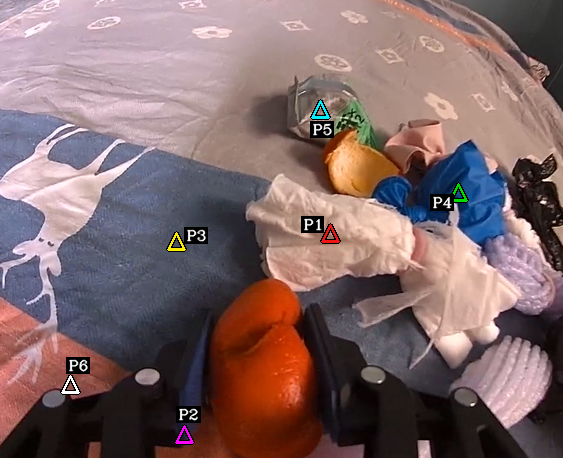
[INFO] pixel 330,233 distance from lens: 12.8 cm
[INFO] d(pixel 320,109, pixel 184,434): 19.8 cm
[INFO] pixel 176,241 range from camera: 15.2 cm
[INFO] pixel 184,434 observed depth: 6.3 cm
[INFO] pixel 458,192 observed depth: 15.4 cm
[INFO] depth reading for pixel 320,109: 20.2 cm
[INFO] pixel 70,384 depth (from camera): 9.5 cm
